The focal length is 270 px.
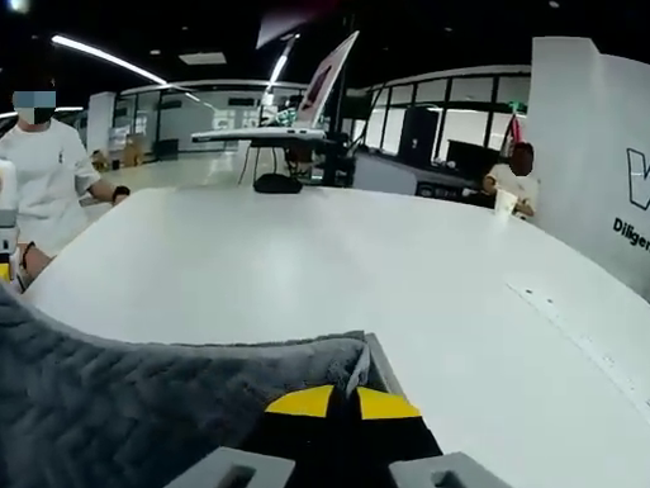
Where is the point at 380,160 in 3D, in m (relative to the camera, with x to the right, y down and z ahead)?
(0.546, -0.840, 2.543)

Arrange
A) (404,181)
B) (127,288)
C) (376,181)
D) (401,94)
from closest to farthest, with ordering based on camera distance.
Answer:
(127,288)
(404,181)
(376,181)
(401,94)

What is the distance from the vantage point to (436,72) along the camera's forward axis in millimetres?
3753

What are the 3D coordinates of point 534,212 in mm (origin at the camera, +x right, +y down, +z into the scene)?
(1714, -304, 1710)

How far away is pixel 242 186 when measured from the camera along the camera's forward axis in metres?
0.569

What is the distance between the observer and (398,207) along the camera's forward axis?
0.566 meters

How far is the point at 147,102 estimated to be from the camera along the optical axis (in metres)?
4.768

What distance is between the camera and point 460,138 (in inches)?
141.87

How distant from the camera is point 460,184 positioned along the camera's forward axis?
2.127 metres

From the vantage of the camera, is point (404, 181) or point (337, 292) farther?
point (404, 181)

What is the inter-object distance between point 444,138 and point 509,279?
4443 mm

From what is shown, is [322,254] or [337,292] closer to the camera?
[337,292]

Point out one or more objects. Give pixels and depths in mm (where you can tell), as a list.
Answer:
- towel (105, 418)
- white table (423, 279): 269 mm

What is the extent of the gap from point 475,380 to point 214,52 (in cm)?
594.3

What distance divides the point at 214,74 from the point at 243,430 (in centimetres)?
663.9

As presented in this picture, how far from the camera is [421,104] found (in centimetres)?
435.7

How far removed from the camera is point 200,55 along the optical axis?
3.983 metres

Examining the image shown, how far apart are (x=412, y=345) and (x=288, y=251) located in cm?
16.9
